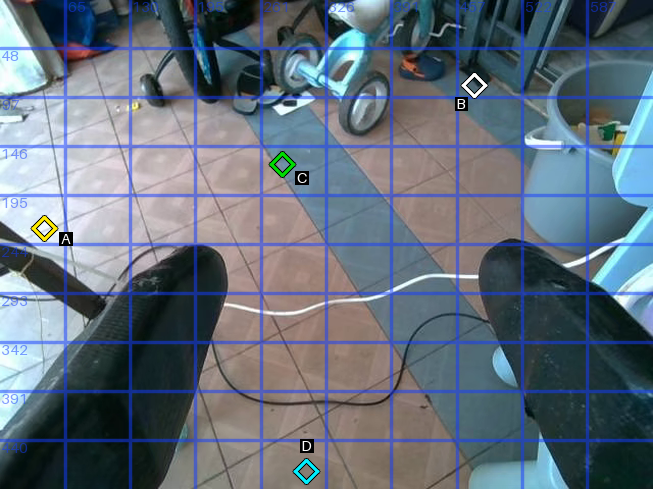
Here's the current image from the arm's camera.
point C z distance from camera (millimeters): 1168
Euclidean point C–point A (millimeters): 656
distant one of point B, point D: point B
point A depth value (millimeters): 1107
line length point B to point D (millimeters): 1146
